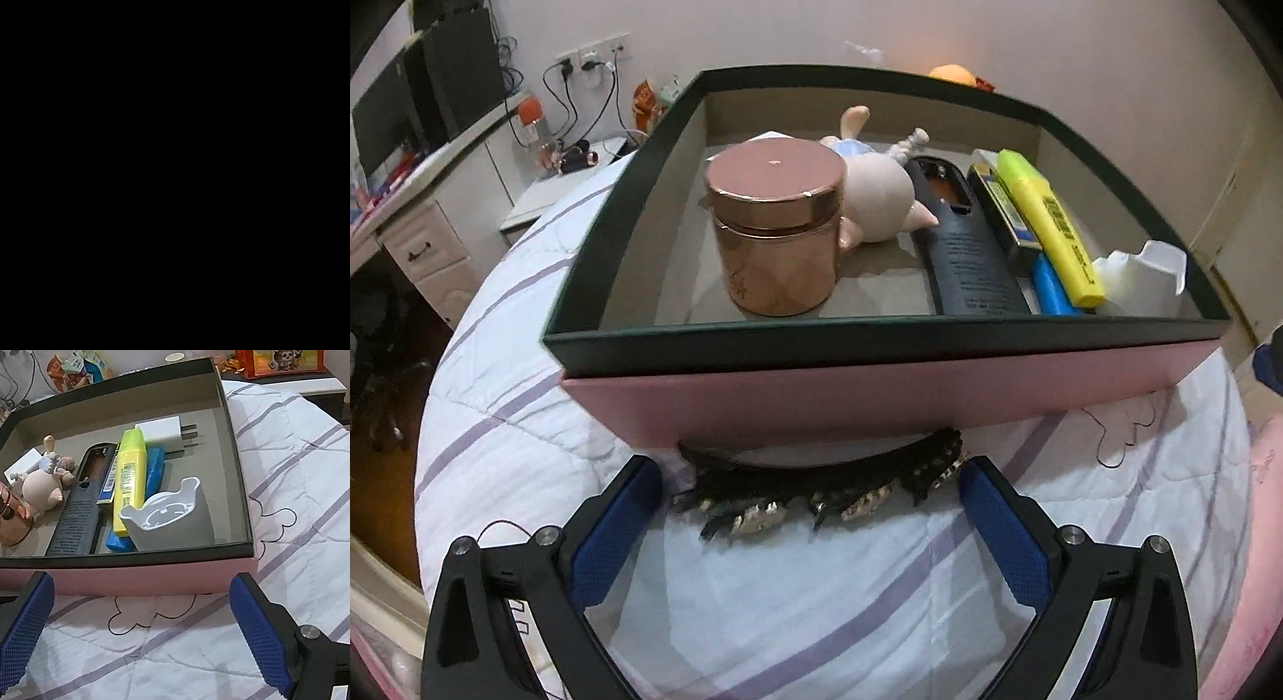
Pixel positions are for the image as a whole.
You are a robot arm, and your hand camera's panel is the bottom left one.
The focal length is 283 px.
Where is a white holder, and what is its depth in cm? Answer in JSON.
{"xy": [168, 525], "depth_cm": 16.6}
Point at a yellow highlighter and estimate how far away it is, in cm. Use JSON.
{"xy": [130, 475], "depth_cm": 22.8}
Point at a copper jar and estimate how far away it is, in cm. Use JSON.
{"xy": [2, 518], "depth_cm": 24.2}
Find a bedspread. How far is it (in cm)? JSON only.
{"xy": [305, 511], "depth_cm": 19.1}
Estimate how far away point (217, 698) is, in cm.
13.4
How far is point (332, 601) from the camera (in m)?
0.144
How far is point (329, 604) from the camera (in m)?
0.144
